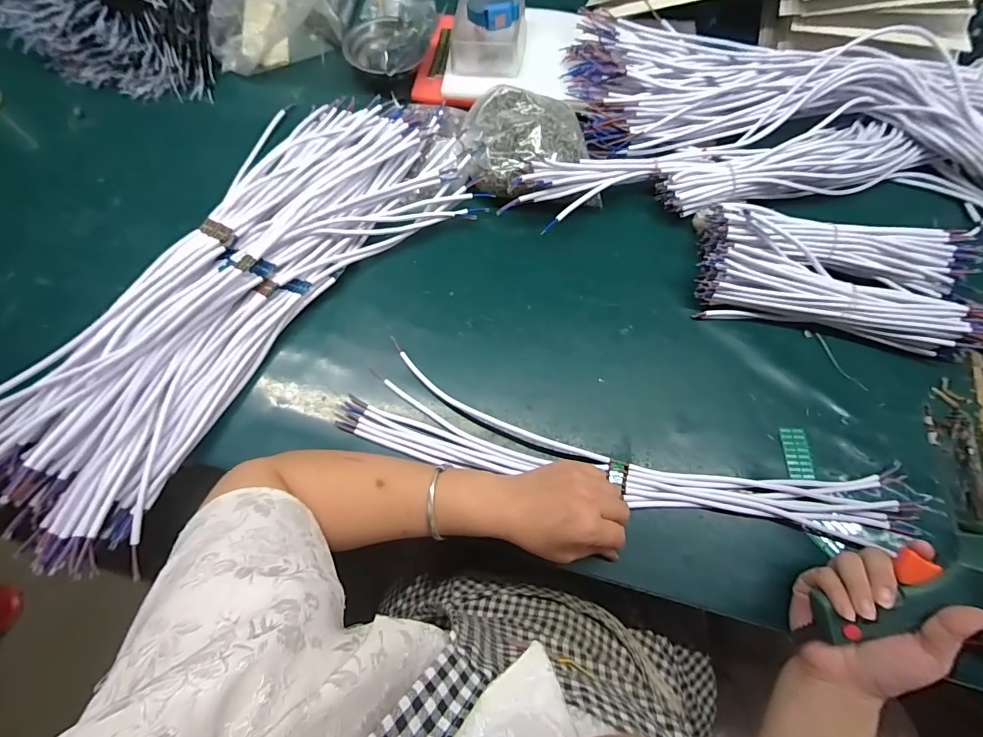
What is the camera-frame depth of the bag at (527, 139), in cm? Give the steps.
Edge pixels: (462, 142), (585, 143)
True size parallel to the image plane ~ 16.2 cm
Apparent size = sqrt((585 - 462)**2 + (143 - 142)**2) = 123 px
Focal length ~ 420 px
Distance = focal length * true size / apparent size = 420 * 16.2 / 123 = 55.3 cm
